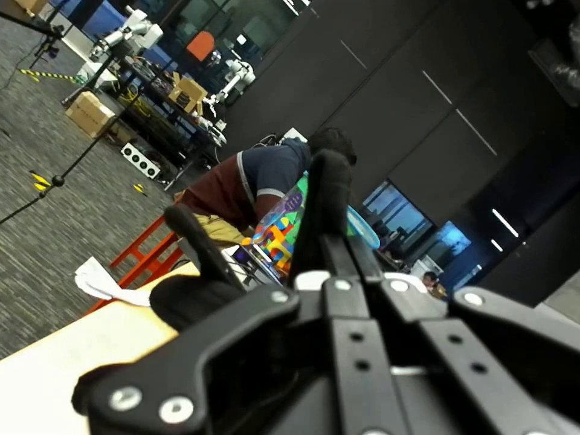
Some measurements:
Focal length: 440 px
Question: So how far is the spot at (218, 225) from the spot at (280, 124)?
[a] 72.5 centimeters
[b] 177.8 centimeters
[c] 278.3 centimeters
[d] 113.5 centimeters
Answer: c

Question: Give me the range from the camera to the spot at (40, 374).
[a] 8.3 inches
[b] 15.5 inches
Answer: b

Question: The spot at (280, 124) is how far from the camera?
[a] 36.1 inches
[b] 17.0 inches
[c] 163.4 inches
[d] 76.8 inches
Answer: c

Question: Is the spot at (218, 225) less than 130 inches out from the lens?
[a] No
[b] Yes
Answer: b

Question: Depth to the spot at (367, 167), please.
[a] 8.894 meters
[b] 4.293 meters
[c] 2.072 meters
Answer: b

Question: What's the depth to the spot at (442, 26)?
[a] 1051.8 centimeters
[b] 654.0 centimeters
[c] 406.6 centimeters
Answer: c

